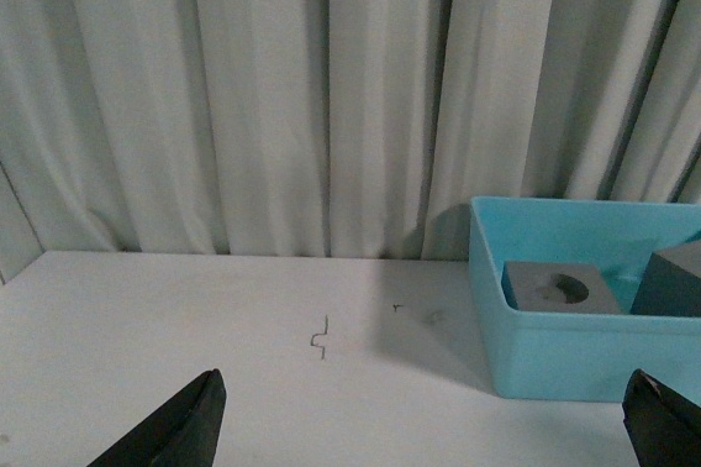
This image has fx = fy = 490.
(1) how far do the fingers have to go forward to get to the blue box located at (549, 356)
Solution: 24.6 centimeters
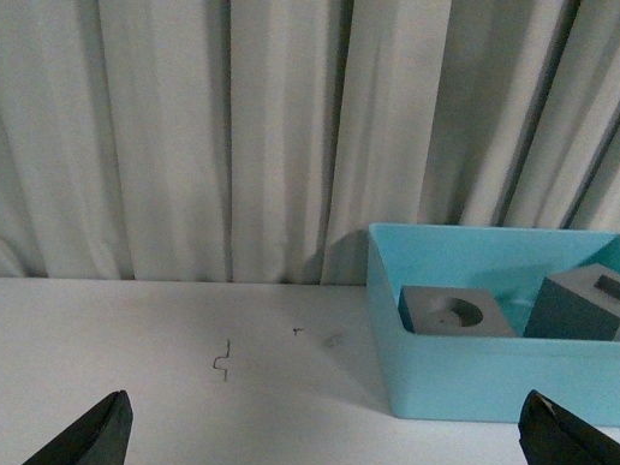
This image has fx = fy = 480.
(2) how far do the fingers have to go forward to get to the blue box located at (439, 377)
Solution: 24.7 centimeters
